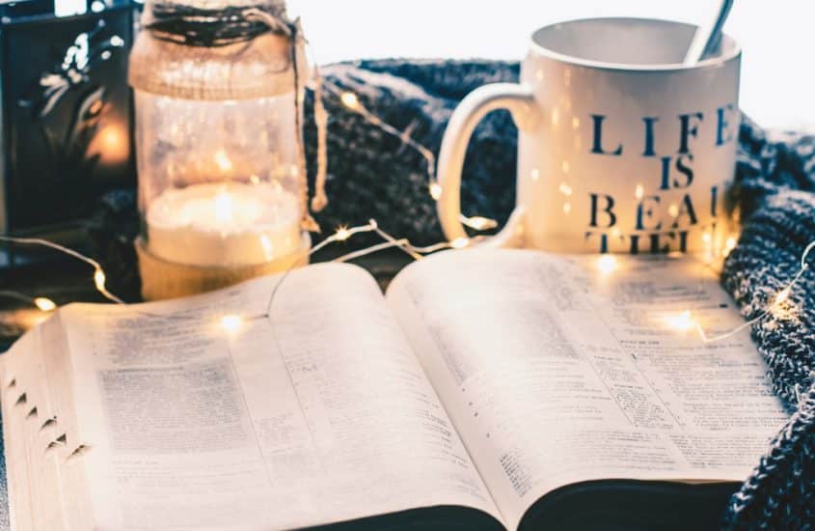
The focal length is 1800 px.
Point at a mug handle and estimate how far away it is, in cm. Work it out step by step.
Position in the image: (459, 149)
Opposite edges: (459, 237), (498, 83)
Span in pixels = √((498 - 459)² + (237 - 83)²) = 159 px
Physical span ≈ 6.7 cm
Distance = focal length × physical span / span in pixels = 1800 × 6.7 / 159 = 75.8 cm
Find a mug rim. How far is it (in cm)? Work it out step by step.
Position in the image: (632, 65)
Opposite edges: (529, 40), (740, 55)
Span in pixels = √((740 - 529)² + (55 - 40)²) = 212 px
Physical span ≈ 8.5 cm
Distance = focal length × physical span / span in pixels = 1800 × 8.5 / 212 = 72.2 cm
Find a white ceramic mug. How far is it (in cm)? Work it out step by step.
Position in the image: (611, 140)
Opposite edges: (441, 178), (736, 111)
Span in pixels = √((736 - 441)² + (178 - 111)²) = 303 px
Physical span ≈ 12.6 cm
Distance = focal length × physical span / span in pixels = 1800 × 12.6 / 303 = 74.9 cm
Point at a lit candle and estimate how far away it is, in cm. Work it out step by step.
Position in the image: (225, 224)
Opposite edges: (148, 228), (298, 220)
Span in pixels = √((298 - 148)² + (228 - 220)²) = 150 px
Physical span ≈ 6.4 cm
Distance = focal length × physical span / span in pixels = 1800 × 6.4 / 150 = 76.8 cm
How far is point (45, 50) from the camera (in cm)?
76.3
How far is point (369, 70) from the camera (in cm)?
84.2
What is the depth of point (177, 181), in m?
0.805
